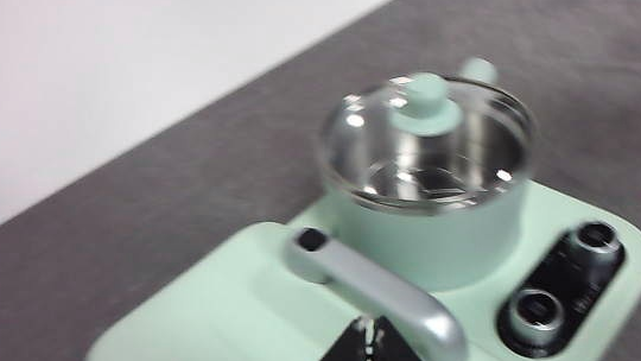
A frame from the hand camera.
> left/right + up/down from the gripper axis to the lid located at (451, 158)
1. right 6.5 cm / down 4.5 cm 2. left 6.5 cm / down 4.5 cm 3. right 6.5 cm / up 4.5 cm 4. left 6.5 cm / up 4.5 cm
1
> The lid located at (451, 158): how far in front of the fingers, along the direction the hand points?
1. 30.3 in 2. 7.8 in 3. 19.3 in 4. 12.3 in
4
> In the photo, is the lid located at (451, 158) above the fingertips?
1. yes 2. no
1
